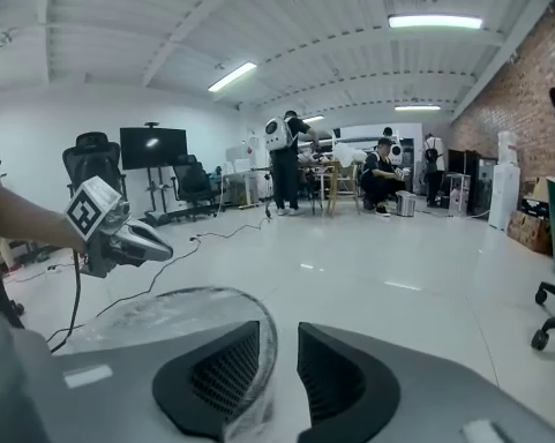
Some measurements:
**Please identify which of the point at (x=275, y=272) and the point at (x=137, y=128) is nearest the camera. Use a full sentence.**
Between the point at (x=137, y=128) and the point at (x=275, y=272), the nearer to the camera turns out to be the point at (x=275, y=272).

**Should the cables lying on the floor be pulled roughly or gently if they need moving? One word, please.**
Gently

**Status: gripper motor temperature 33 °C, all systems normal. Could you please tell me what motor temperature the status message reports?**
The status message reports a gripper motor temperature of 33 °C.

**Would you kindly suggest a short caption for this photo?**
Gripper's view of a busy workshop

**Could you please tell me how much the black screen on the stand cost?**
I'm sorry, but the photo can't tell me what the screen cost.

